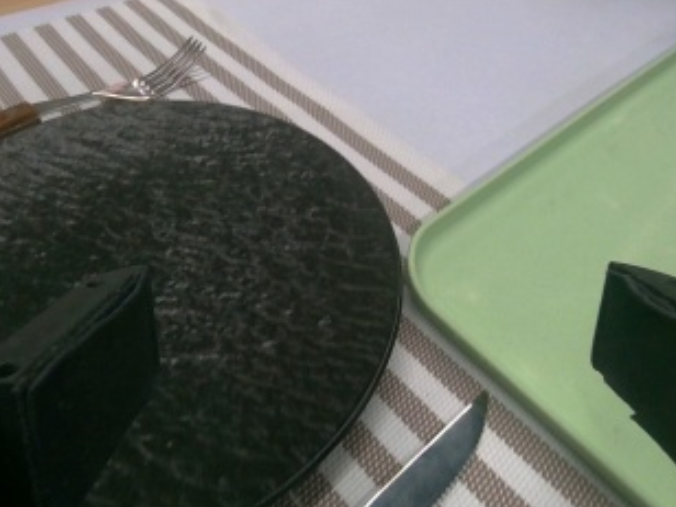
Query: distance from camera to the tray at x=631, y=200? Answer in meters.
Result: Close to 0.252 m.
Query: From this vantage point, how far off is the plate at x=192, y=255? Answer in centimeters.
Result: About 20.3 cm from the camera.
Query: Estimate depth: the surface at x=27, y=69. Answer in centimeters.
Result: Roughly 29.7 cm.
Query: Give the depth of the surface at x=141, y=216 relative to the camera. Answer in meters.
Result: That's 0.213 m.
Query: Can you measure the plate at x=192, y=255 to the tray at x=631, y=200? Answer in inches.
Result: I get 8.8 in.
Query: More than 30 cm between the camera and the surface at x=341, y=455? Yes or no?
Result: no
